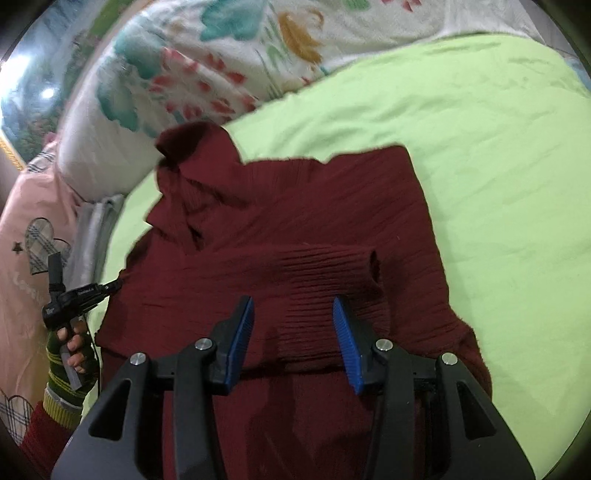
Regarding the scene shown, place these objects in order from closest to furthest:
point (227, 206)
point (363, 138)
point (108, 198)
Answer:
point (363, 138) → point (227, 206) → point (108, 198)

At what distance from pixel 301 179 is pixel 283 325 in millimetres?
139

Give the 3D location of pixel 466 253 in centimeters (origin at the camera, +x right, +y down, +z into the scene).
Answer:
(10.5, 0.5, 10.8)

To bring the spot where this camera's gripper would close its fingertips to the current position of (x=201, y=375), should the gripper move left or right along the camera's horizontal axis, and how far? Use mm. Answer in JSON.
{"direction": "left", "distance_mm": 31}

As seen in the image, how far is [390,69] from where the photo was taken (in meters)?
0.235

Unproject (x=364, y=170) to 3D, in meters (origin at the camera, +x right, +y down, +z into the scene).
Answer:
(0.056, -0.059, 0.165)

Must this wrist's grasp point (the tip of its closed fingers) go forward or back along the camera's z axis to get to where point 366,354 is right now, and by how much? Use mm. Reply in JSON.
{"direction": "back", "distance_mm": 56}

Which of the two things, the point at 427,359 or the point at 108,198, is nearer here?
the point at 427,359

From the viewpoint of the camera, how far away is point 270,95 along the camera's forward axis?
348 millimetres

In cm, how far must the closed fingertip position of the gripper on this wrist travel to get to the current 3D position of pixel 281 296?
1.8

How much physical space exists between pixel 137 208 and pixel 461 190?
1.887 feet

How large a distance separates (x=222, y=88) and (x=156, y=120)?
167 mm

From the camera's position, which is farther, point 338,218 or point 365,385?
point 338,218

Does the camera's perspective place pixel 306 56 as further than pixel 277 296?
Yes

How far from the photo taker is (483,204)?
113 mm

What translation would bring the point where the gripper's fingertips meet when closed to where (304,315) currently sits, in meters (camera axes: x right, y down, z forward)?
(0.006, 0.006, 0.004)

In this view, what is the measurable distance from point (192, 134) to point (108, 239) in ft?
1.236

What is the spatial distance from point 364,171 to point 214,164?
0.771 ft

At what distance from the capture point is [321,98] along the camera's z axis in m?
0.277

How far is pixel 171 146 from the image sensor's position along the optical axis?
359mm

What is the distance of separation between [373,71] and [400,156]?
0.705 ft

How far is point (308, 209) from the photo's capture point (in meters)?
0.175

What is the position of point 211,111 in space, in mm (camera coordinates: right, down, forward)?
(-161, -263, 373)

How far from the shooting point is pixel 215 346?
0.249ft

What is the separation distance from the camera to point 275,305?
0.477 feet

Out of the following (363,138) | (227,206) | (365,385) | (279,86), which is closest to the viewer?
(365,385)

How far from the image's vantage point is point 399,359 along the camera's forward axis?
6.7 centimetres
